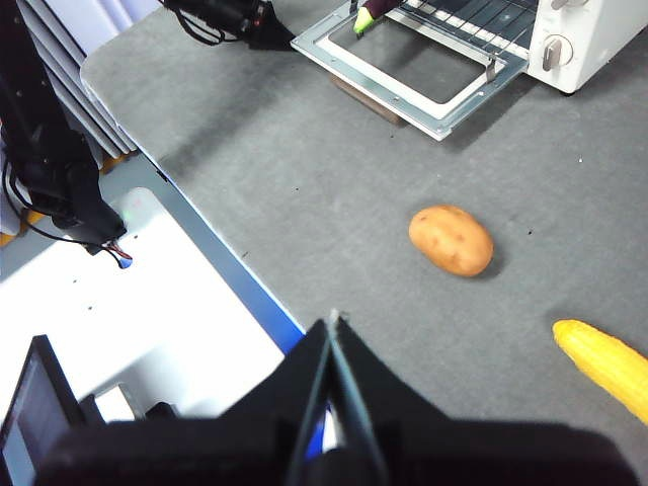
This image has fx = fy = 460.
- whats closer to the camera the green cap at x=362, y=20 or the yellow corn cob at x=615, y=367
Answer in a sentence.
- The yellow corn cob is nearer the lens.
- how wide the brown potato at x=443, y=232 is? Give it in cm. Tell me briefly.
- Approximately 6.1 centimeters.
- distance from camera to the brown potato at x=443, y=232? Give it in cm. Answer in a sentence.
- The brown potato at x=443, y=232 sits about 46.4 centimeters away.
